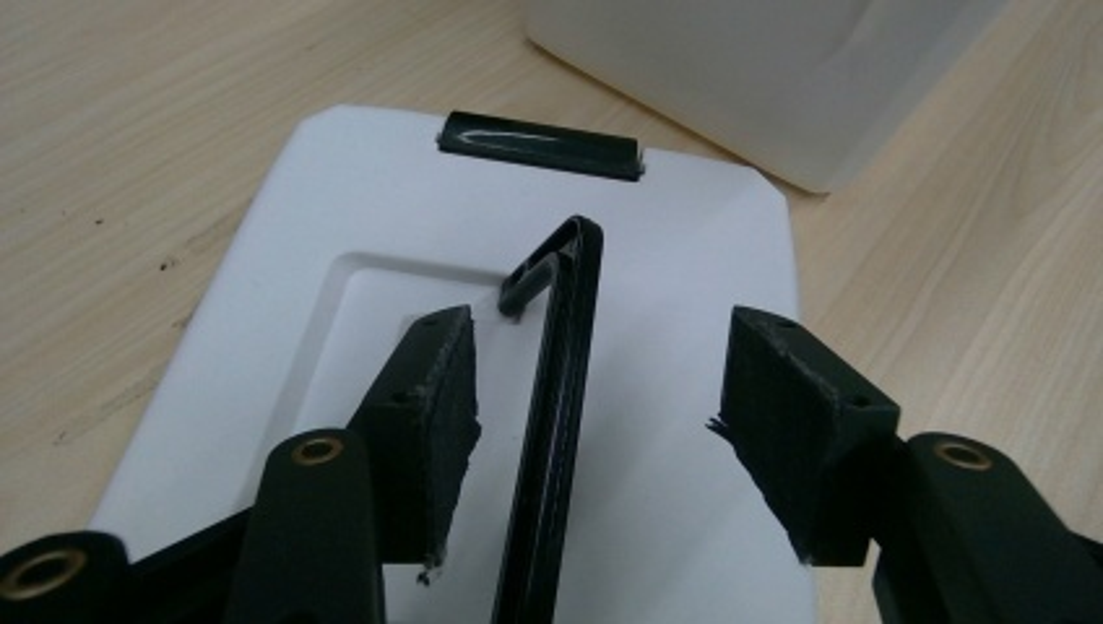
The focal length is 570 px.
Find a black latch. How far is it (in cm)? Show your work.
Pixel: (542, 141)
Edges: (442, 130), (640, 161)
Size in the image = √((640 − 442)² + (161 − 130)²) = 200 px
Actual size ≈ 6.7 cm
Distance from the camera = focal length × actual size ÷ size in the image = 570 × 6.7 ÷ 200 = 19.1 cm
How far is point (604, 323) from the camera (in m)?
0.166
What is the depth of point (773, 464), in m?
0.085
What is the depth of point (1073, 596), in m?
0.049
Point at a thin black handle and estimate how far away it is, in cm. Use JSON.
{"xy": [560, 391], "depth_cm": 8.8}
